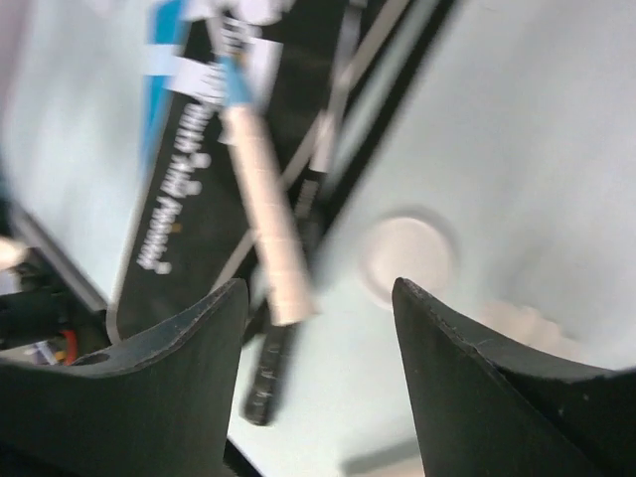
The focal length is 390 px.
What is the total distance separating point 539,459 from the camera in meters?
0.056

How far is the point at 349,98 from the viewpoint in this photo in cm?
26.6

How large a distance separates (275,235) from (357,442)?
0.559ft

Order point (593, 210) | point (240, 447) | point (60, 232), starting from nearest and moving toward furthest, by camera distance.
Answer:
point (593, 210)
point (240, 447)
point (60, 232)

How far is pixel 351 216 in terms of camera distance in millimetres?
287

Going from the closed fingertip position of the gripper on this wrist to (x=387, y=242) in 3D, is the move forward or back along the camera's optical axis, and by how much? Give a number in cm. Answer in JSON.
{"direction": "forward", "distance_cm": 12.5}

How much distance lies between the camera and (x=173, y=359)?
0.076m

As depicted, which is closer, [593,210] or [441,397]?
[441,397]

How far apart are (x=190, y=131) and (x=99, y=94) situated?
0.195 metres

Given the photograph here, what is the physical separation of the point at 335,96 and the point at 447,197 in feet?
0.334

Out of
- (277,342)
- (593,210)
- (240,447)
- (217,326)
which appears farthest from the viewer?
(240,447)

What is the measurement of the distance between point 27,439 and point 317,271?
0.860 feet

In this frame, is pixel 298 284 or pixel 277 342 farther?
pixel 277 342

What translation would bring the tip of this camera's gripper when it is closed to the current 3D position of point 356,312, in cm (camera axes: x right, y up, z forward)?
(2.6, -3.6, 14.0)

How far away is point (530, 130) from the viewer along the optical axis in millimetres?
227

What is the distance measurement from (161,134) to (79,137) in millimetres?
191

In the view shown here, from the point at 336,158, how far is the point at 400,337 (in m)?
0.173

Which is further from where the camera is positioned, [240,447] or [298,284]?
[240,447]

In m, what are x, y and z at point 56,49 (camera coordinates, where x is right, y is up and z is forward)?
(-0.328, 0.236, 0.473)

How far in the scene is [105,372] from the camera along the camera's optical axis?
6.1cm

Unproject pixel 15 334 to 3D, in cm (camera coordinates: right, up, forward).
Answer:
(-32.8, -10.0, 41.1)

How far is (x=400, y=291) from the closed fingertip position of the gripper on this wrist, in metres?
0.033

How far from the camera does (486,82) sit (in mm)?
237

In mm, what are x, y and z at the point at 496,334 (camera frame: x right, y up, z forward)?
(40, -22, 89)

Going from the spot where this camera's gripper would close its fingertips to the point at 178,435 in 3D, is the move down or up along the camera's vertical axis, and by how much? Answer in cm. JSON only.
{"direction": "down", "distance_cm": 2.3}

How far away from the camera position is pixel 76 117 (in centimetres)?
45.7

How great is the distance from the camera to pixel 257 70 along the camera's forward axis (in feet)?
0.952
